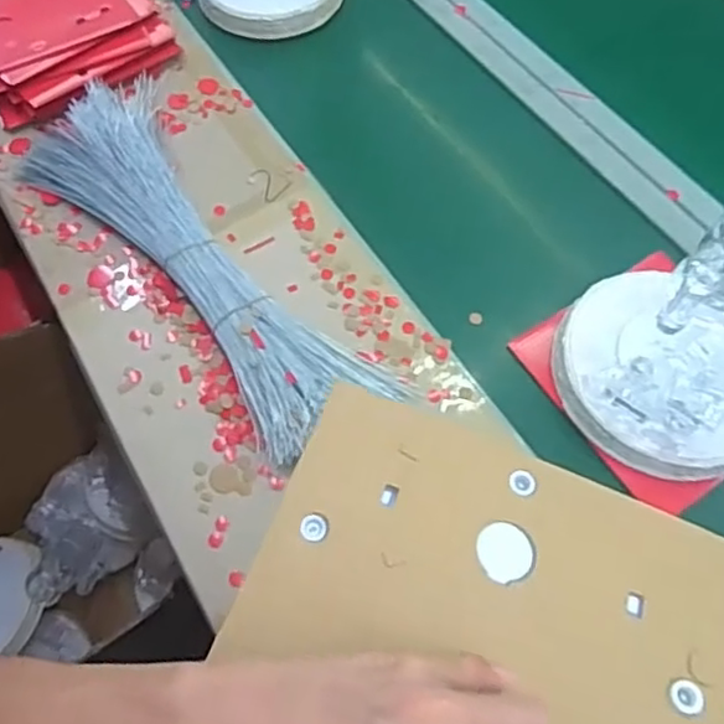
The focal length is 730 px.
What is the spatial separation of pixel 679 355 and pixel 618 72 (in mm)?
663

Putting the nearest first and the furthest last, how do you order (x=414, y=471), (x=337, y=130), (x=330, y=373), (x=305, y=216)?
(x=414, y=471) < (x=330, y=373) < (x=305, y=216) < (x=337, y=130)

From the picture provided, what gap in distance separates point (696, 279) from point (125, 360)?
55.2cm

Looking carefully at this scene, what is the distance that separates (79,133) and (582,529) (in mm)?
750

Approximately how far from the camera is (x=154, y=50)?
925 mm

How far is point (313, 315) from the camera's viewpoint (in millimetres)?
805

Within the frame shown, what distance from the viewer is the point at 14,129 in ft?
2.881

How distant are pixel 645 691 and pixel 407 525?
0.124 m

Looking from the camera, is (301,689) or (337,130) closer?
(301,689)

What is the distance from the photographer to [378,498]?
384 mm

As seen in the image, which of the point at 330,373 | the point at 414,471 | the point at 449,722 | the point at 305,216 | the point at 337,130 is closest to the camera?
the point at 449,722

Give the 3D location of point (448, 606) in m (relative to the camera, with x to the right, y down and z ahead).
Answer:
(0.037, 0.111, 0.368)

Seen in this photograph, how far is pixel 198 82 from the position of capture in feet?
3.052

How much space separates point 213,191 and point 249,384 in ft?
0.913

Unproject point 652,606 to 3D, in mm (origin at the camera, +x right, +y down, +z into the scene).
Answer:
(134, 111, 380)

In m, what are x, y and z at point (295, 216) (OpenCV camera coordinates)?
(-0.084, -0.181, 0.860)

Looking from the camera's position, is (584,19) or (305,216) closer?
(305,216)

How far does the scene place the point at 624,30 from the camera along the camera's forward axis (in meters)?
1.182

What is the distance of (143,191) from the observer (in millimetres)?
814

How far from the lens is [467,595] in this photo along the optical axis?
37.2 cm

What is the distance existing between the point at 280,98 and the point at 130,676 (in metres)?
0.976

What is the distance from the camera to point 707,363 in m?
0.763

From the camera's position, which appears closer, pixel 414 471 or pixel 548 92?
pixel 414 471
